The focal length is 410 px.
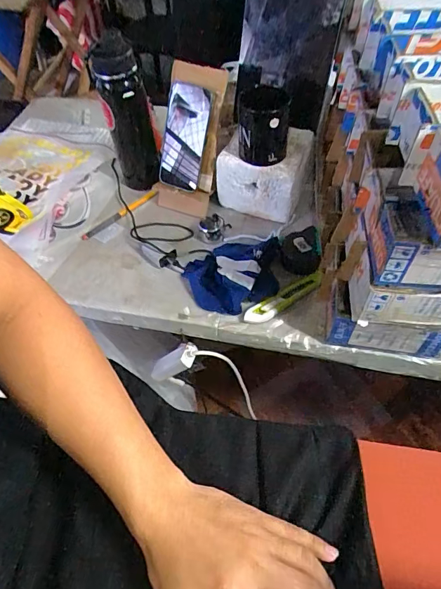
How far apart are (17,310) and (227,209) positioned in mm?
541

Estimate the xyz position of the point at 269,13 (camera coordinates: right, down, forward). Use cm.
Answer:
(8.3, -48.1, 69.9)

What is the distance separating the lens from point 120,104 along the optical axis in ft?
2.369

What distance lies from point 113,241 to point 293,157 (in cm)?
35.3

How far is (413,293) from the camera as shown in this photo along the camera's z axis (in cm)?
46.7

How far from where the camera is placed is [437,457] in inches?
14.88

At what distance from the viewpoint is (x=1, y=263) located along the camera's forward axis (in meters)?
0.308

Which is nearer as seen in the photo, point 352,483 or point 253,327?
point 352,483

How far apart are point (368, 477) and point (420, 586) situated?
0.082m

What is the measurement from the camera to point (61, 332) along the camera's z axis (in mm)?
335

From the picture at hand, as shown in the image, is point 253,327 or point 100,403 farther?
point 253,327

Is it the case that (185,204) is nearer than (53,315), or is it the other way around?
(53,315)

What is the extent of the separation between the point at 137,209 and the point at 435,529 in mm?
700

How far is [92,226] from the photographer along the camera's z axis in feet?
2.581

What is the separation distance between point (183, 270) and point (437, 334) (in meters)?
0.394

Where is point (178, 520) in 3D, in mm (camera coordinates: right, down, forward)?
(-32, 170, 309)

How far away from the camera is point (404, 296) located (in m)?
0.471

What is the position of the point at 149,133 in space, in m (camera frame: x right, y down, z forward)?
(-0.132, -0.302, 0.767)

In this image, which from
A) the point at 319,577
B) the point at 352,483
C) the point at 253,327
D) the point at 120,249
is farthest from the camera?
the point at 120,249

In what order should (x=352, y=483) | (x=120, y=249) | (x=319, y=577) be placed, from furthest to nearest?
(x=120, y=249)
(x=352, y=483)
(x=319, y=577)

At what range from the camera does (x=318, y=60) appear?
75.5 centimetres

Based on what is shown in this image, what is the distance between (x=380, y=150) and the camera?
1.666ft

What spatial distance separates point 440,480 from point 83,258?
2.026ft
